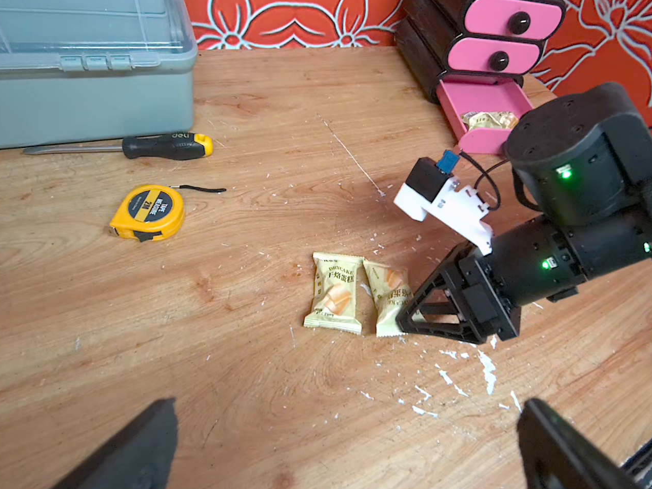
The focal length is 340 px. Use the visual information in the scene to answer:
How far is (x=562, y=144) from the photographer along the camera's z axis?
187 millimetres

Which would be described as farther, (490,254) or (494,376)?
(494,376)

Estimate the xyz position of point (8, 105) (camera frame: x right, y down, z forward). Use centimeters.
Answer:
(-31.3, -13.0, 34.8)

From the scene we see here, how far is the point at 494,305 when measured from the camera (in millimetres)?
258

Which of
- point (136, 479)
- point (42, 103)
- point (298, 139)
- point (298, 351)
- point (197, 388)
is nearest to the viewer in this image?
point (136, 479)

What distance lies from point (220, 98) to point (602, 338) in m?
0.570

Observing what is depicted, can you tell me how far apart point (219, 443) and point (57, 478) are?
0.339ft

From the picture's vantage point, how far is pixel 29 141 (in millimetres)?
389

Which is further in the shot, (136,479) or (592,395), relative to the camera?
(592,395)

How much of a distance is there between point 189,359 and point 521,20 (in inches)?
23.84

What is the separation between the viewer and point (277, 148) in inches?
18.42

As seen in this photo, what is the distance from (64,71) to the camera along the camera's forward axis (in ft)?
1.093

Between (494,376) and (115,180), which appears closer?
(494,376)

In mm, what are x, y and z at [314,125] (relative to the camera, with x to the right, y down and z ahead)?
(-16, -168, 508)

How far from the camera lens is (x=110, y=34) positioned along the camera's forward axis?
0.331 meters

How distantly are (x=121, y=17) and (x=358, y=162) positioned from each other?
301 millimetres

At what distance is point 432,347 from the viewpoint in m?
0.343

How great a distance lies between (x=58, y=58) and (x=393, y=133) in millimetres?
412

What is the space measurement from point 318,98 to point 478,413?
45.7cm

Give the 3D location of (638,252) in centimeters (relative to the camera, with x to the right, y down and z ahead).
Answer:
(18.7, 0.4, 19.8)

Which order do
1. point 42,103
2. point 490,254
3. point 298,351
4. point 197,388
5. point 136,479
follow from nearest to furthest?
point 136,479
point 490,254
point 197,388
point 298,351
point 42,103

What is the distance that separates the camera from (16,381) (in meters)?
0.278

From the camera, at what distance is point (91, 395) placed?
280 mm
